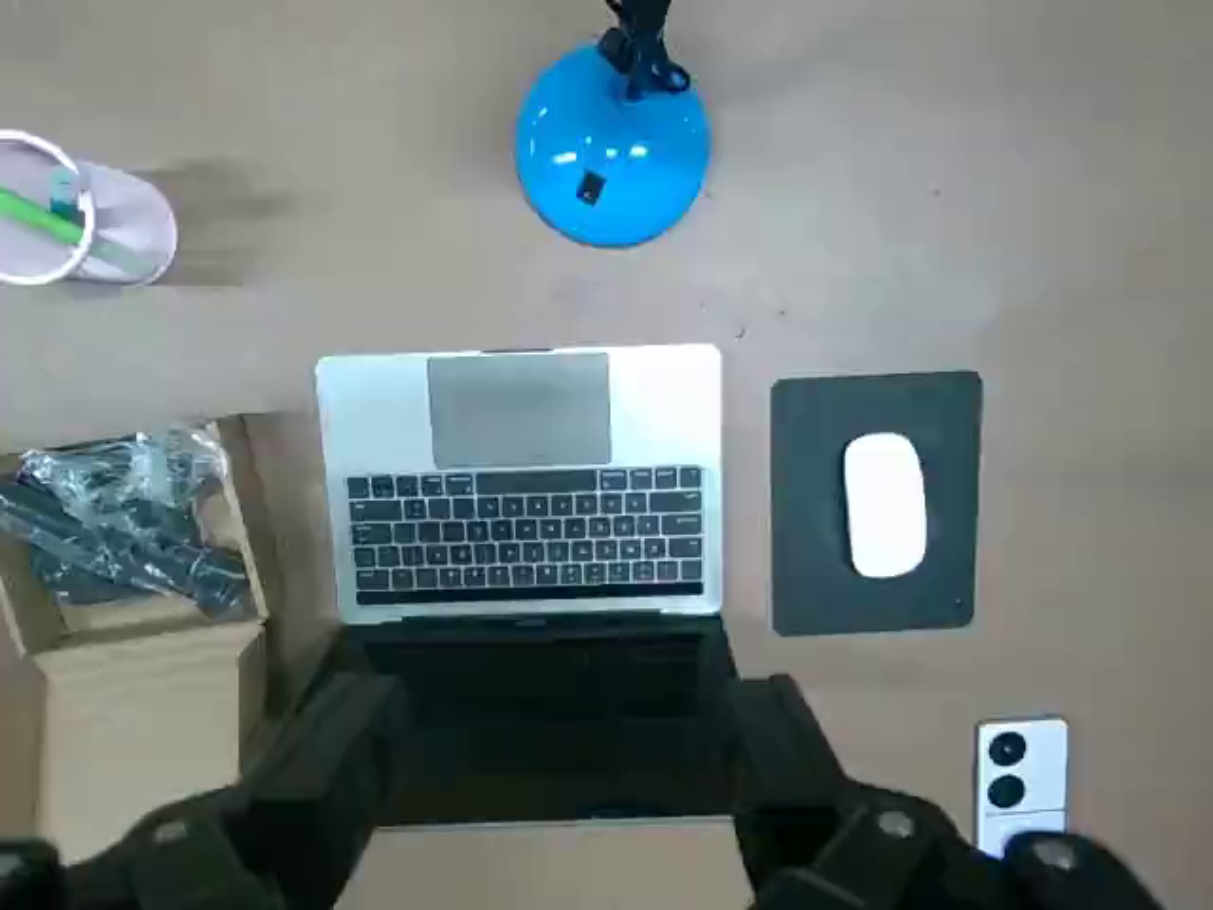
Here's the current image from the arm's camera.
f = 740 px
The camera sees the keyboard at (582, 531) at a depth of 0.573 m.
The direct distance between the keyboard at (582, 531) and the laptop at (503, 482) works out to 0.073 m.
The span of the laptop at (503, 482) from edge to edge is 0.205 m.
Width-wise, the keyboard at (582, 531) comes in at 0.100 m.
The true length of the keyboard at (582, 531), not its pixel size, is 0.276 m.
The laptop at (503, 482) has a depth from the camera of 0.566 m.
